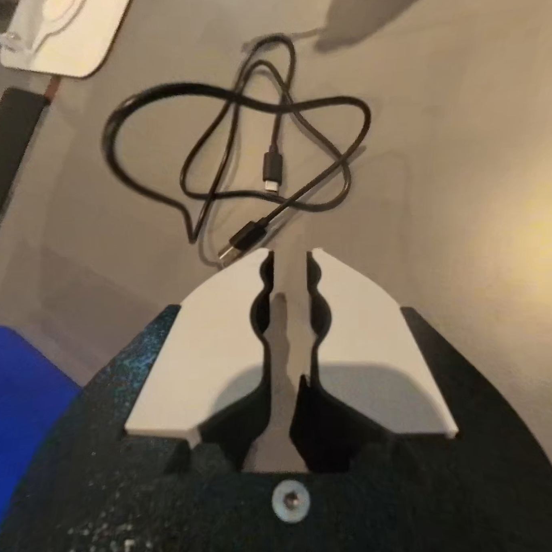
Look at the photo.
[request] Distance of the spot at pixel x=394, y=509 from the lens? Measure in cm. No need to be exact. Leave out the unit.
[reply] 5
[request] Distance of the spot at pixel x=205, y=366 from the lens? Measure in cm. No need to be exact. Leave out the unit.
[reply] 8
[request] Distance of the spot at pixel x=67, y=435 from the lens? Measure in cm. No need to be exact. Leave out the unit.
[reply] 6
[request] Distance of the spot at pixel x=2, y=489 from the lens? Measure in cm. No need to be exact. Leave out the unit.
[reply] 14
